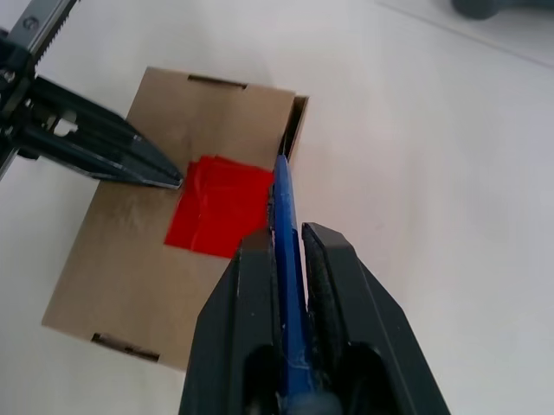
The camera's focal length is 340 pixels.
(1) Between the point at (135, 124) and the blue cutter at pixel (287, 260), how far is it?
Solution: ~13.2 cm
(2) I'm trying to tell which is farther from the camera, the point at (135, 124) or the blue cutter at pixel (287, 260).
Solution: the point at (135, 124)
(3) The point at (61, 116) and the point at (296, 331): distance?
Solution: ~14.3 cm
(4) The point at (220, 181) is how far from the camera?
Solution: ~15.9 cm
(5) How far away does the point at (296, 235) sit from the point where this was shot?
Solution: ~8.8 cm
